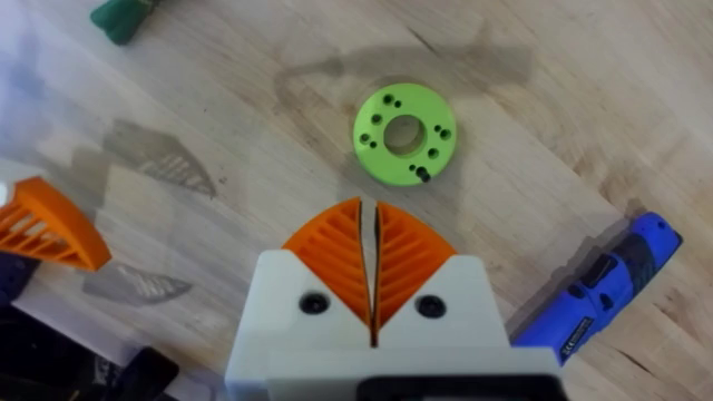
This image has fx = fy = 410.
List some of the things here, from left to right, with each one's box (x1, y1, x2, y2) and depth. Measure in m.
green round disc: [353, 84, 457, 186]; 0.359 m
blue electric screwdriver: [512, 213, 683, 364]; 0.389 m

